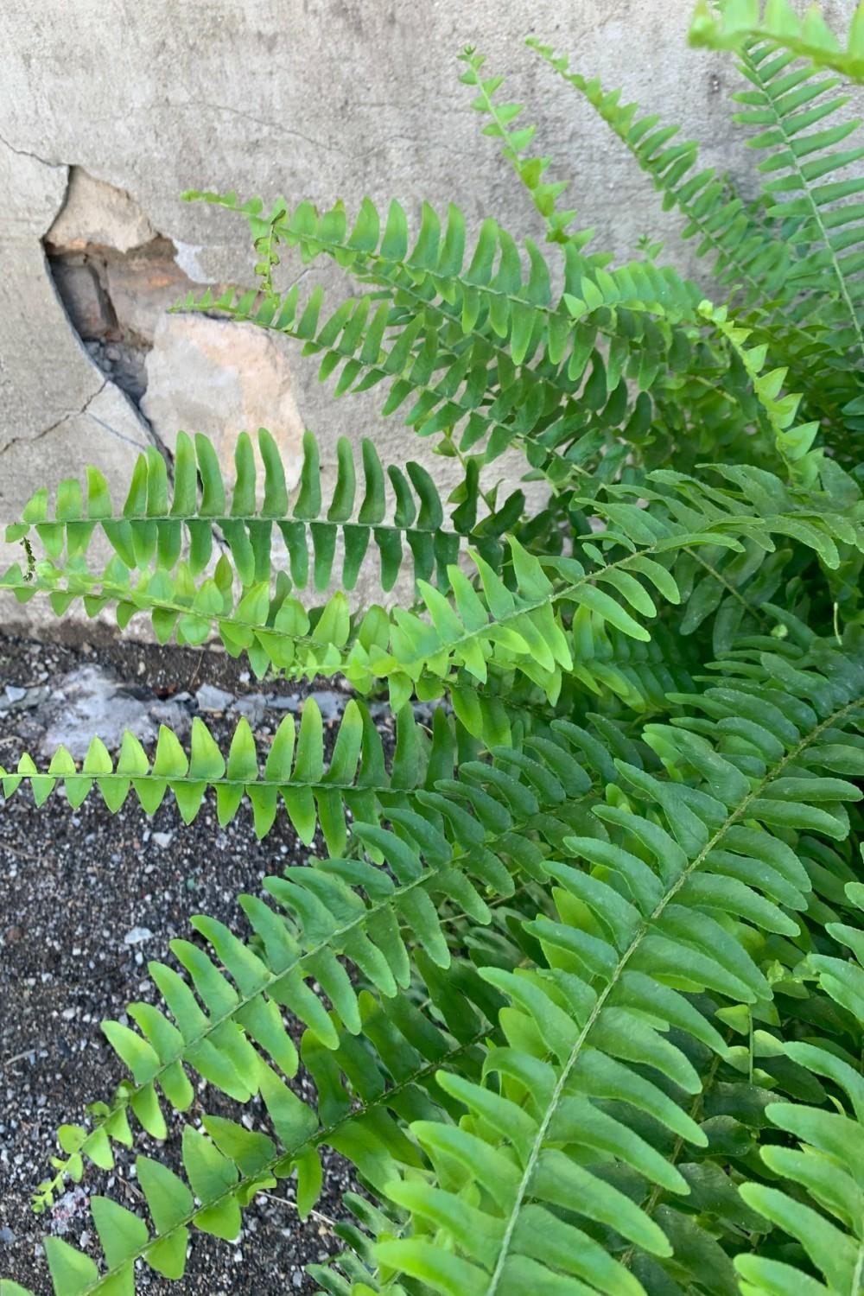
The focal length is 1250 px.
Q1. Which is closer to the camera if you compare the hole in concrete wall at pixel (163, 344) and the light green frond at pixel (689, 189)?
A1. light green frond

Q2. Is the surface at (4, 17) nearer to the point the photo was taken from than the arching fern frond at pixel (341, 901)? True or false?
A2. false

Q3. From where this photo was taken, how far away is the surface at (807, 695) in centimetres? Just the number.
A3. 57.5

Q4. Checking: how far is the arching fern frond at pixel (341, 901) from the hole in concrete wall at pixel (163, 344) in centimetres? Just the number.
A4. 58.1

